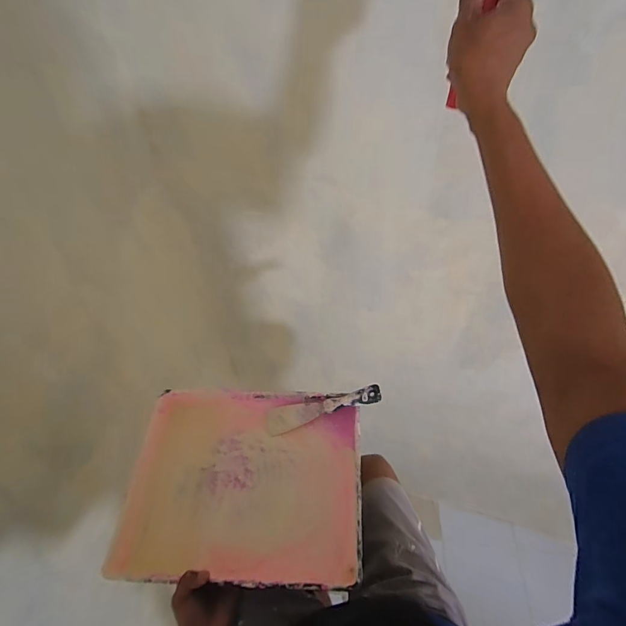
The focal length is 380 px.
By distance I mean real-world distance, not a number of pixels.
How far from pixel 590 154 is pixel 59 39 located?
0.931 m

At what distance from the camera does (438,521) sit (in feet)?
7.008

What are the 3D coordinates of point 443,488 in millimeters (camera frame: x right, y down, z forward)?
(696, 932, 2001)

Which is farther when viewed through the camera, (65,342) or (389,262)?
(389,262)

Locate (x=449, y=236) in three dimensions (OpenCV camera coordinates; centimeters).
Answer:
(31.6, -17.7, 86.8)

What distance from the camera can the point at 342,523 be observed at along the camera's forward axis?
0.550 meters

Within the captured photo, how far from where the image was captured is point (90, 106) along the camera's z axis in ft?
2.334

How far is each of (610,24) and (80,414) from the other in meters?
1.060

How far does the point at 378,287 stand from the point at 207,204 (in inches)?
20.75

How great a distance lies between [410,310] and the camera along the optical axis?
1.123 meters

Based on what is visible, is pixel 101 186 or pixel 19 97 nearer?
pixel 19 97

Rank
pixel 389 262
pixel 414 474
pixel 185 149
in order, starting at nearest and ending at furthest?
pixel 185 149
pixel 389 262
pixel 414 474

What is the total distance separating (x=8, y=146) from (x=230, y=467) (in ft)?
1.991

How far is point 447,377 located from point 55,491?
1.634m

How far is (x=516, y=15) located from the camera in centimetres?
31.8

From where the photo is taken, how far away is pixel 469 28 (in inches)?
12.83

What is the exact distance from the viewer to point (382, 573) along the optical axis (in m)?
0.561

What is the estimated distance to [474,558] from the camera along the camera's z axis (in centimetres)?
196.4

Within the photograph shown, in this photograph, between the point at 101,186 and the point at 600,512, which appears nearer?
the point at 600,512

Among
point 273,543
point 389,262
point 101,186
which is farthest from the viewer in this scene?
point 389,262

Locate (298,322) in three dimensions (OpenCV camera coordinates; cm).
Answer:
(-5.2, 3.5, 133.2)

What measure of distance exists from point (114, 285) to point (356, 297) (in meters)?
0.659

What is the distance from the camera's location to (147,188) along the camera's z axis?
89.7cm
